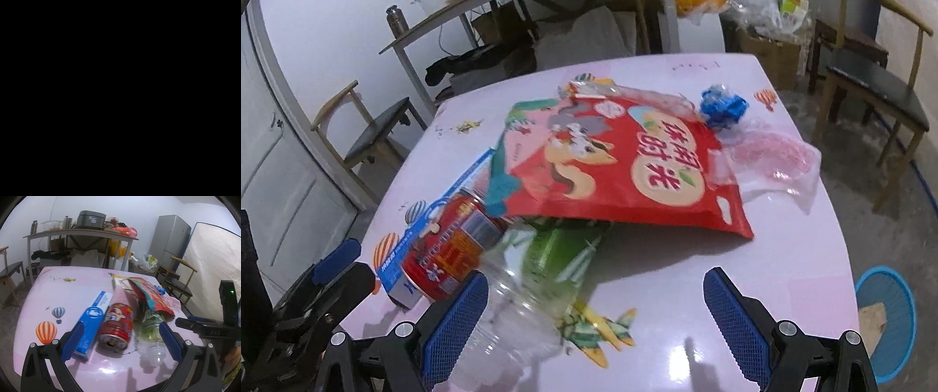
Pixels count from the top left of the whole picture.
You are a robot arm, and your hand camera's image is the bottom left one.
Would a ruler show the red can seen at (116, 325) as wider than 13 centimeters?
Nope
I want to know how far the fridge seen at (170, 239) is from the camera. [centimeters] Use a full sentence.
Measured from the camera, the fridge seen at (170, 239) is 134.2 centimeters away.
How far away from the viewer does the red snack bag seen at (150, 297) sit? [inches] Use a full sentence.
The red snack bag seen at (150, 297) is at a depth of 8.4 inches.
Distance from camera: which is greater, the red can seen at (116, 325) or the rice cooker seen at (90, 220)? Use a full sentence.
Checking the red can seen at (116, 325) against the rice cooker seen at (90, 220), the farther from the camera turns out to be the rice cooker.
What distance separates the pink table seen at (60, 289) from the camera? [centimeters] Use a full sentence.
The pink table seen at (60, 289) has a depth from the camera of 29.4 centimeters.
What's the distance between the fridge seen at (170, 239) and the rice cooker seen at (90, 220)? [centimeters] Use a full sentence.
The Euclidean distance from the fridge seen at (170, 239) to the rice cooker seen at (90, 220) measures 150.7 centimeters.
